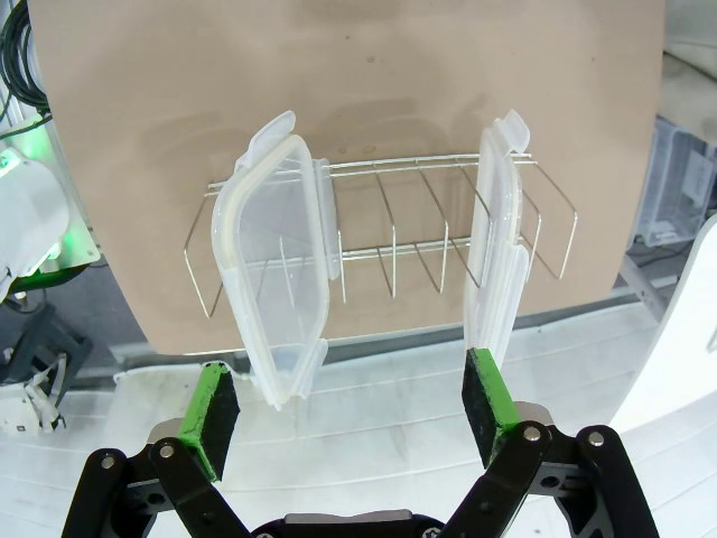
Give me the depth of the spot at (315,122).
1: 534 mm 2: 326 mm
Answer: 2
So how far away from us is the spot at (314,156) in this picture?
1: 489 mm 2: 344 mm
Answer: 2
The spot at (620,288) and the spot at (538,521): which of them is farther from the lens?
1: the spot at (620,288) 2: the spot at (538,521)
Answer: 1
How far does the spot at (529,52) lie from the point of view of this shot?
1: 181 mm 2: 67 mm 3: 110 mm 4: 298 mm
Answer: 4
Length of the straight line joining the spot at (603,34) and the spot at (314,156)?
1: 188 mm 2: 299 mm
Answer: 2
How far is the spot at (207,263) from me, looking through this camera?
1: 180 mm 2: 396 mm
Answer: 2
